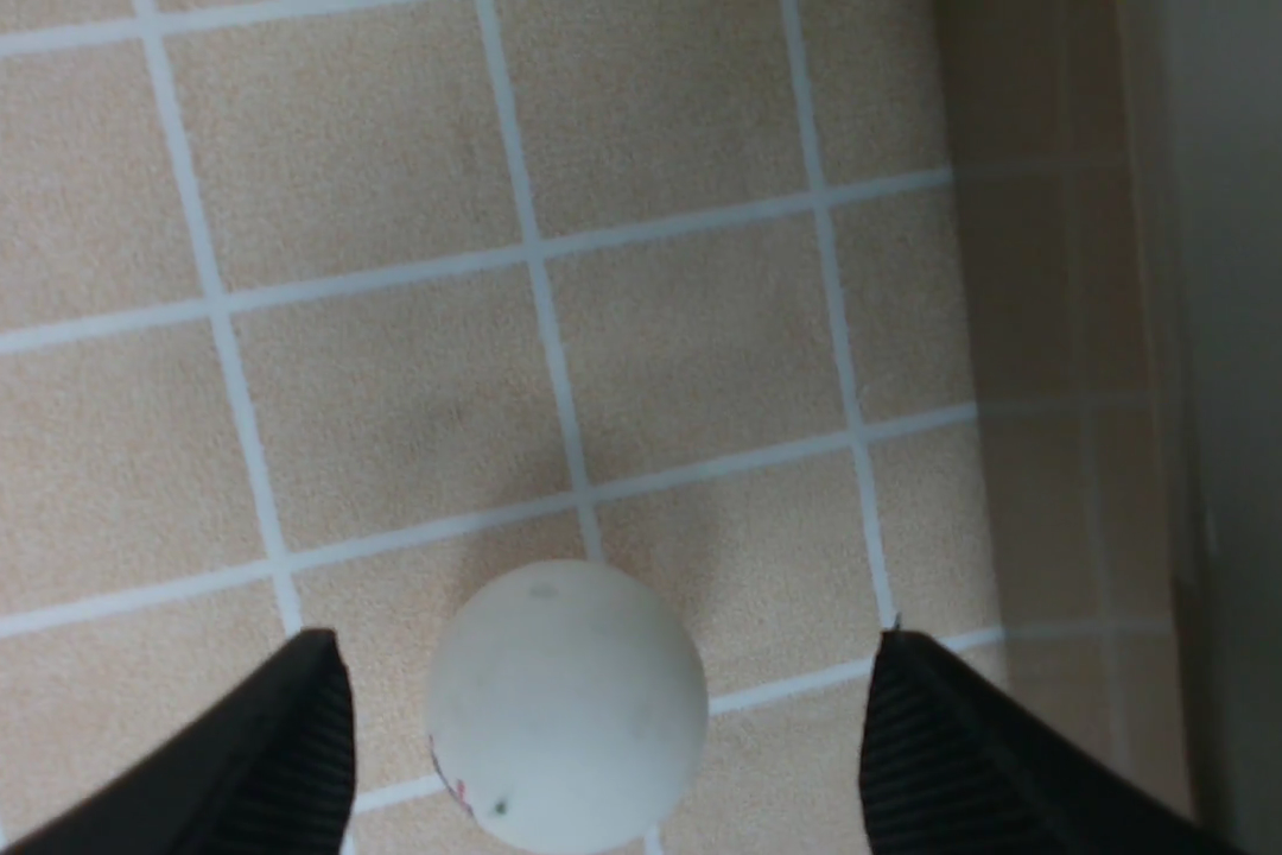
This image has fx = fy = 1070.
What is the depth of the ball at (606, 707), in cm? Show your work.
Real span ≈ 3.8 cm
Opposite edges: (426, 707), (708, 707)
Apparent span = 708 − 426 = 282 px
Depth = focal length × real span / apparent span = 1070 × 3.8 / 282 = 14.4 cm
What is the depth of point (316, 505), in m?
0.163
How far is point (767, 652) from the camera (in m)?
0.180
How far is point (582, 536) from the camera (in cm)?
17.2
